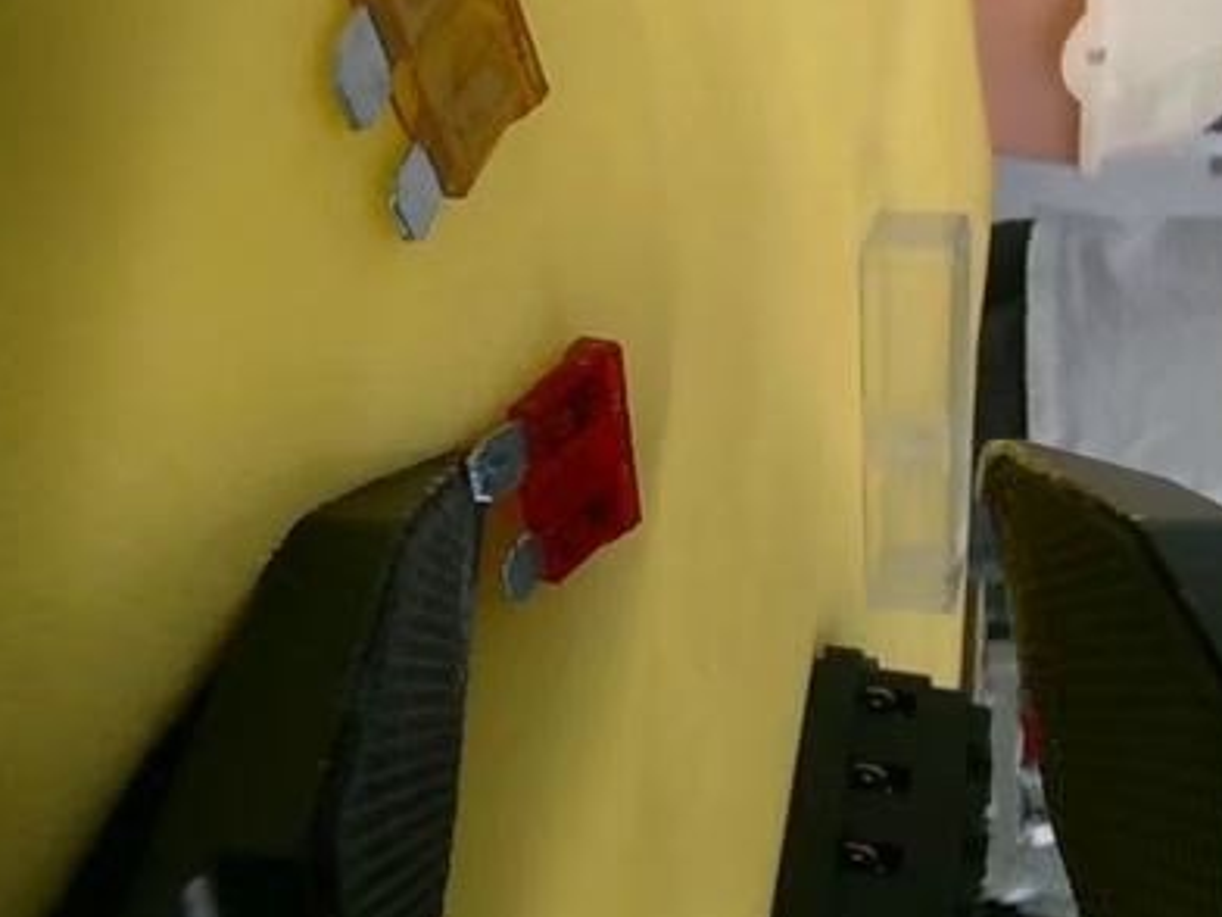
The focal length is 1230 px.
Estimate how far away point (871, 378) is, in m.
0.278
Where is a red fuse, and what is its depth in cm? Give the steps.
Location: (565, 444)
Edge pixels: (541, 380), (565, 578)
Size in pixels = √((565 − 541)² + (578 − 380)²) = 199 px
Physical size ≈ 1.7 cm
Distance = focal length × physical size / size in pixels = 1230 × 1.7 / 199 = 10.5 cm
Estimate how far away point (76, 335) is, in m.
0.061
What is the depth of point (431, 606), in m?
0.074
